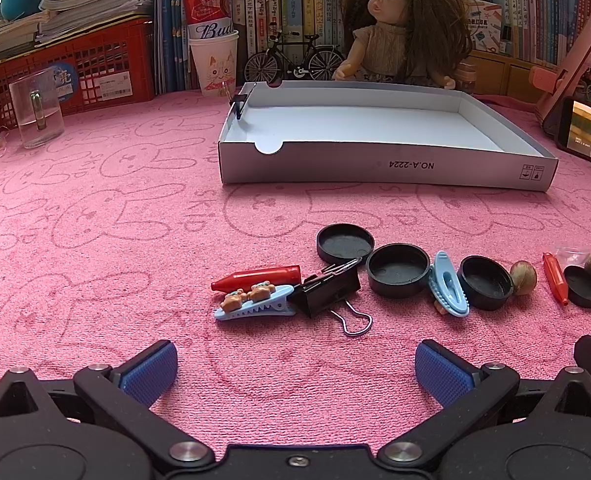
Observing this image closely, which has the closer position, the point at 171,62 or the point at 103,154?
the point at 103,154

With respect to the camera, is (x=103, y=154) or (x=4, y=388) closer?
(x=4, y=388)

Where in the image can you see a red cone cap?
(257, 276)

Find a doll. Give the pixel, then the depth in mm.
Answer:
[398,21], 444 mm

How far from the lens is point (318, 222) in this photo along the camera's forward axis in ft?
0.789

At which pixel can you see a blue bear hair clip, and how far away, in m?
(254, 303), 0.166 m

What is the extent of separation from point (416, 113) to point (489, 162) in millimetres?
204

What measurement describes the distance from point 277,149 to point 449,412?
0.228 metres

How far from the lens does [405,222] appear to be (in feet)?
0.785

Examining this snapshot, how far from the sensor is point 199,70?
1.663ft

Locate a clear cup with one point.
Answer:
(36, 113)

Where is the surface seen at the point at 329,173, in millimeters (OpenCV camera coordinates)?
(26, -51, 278)

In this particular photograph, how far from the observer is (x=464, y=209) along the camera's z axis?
261mm

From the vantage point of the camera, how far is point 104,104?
1.796ft

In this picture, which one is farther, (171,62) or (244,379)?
(171,62)

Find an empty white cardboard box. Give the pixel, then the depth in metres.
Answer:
(389, 164), 0.272 metres

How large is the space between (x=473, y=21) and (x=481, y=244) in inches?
20.33

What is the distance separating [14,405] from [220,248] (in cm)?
15.9

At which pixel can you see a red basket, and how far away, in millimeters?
[70, 65], 499 millimeters

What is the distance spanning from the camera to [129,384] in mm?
99

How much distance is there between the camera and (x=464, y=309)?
0.541 ft

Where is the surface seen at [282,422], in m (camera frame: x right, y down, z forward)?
(-0.005, 0.072, 0.132)

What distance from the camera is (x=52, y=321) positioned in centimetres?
16.7
